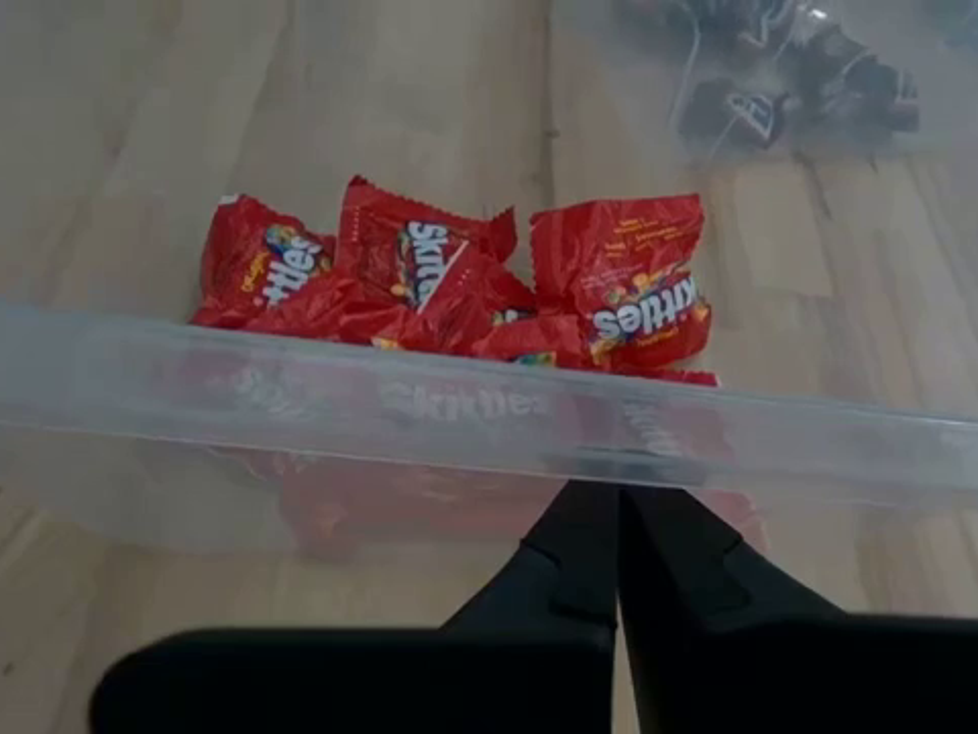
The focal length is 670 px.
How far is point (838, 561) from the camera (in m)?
0.241
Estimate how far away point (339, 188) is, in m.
0.286
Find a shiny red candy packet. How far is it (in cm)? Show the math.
Pixel: (612, 245)
Endpoints: (539, 290), (693, 280)
Span in the image = √((693 − 539)² + (290 − 280)²) = 154 px
Actual span ≈ 5.9 cm
Distance = focal length × actual span / span in the image = 670 × 5.9 / 154 = 25.7 cm
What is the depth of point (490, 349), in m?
0.208
